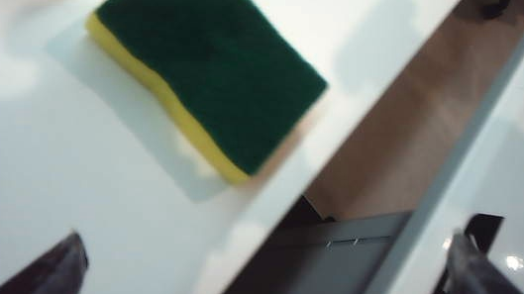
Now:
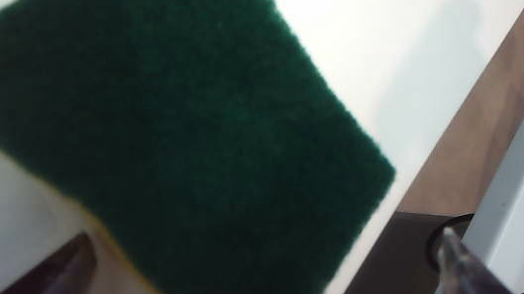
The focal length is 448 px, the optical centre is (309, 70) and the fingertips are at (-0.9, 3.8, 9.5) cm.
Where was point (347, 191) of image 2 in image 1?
[295, 88]
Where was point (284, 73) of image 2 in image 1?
[254, 27]
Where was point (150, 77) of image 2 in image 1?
[183, 22]
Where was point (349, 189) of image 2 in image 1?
[296, 87]
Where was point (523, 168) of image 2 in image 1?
[479, 128]
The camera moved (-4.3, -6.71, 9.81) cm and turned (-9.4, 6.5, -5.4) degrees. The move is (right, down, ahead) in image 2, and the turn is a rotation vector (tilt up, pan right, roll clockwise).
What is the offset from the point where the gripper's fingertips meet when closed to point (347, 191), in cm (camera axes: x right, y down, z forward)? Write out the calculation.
Match in image 1: (295, 88)
Lens distortion: small
With the camera's turn undone = (295, 88) rotated by (9.4, -6.5, 5.4) degrees = (245, 10)
Shift in y = 10 − 191 = -181 px
Pixels from centre = 10 − 70 = -60 px
Depth = (focal length × move down − pixels from centre × move ahead) ÷ shift = (448 × (-6.71) − (-60) × 9.81) ÷ (-181) = (-3006.08 − (-588.6)) ÷ (-181) = -2417.48 ÷ (-181) = 13.4 cm
Right of the camera = (x − centre x) × depth ÷ focal length = (347 − 309) × 13.4 ÷ 448 = 1.1 cm
Down from the camera = (y − centre y) × depth ÷ focal length = (191 − 70) × 13.4 ÷ 448 = 3.6 cm
Offset = (right, down, depth) − fingertips = (1.1, 3.6, 13.4) − (-0.9, 3.8, 9.5) = (2.0, -0.2, 3.9) cm
Between the fingers? no
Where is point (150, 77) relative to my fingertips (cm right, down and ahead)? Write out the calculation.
Match in image 1: (183, 22)
Lens distortion: small
With the camera's turn undone = (183, 22) rotated by (9.4, -6.5, 5.4) degrees = (130, -73)
Shift in y = -73 − 77 = -150 px
Pixels from centre = -73 − 70 = -143 px
Depth = (focal length × move down − pixels from centre × move ahead) ÷ shift = (448 × (-6.71) − (-143) × 9.81) ÷ (-150) = (-3006.08 − (-1402.83)) ÷ (-150) = -1603.25 ÷ (-150) = 10.7 cm
Right of the camera = (x − centre x) × depth ÷ focal length = (150 − 309) × 10.7 ÷ 448 = -3.8 cm
Down from the camera = (y − centre y) × depth ÷ focal length = (77 − 70) × 10.7 ÷ 448 = 0.2 cm
Offset = (right, down, depth) − fingertips = (-3.8, 0.2, 10.7) − (-0.9, 3.8, 9.5) = (-2.9, -3.6, 1.2) cm
Between the fingers? no
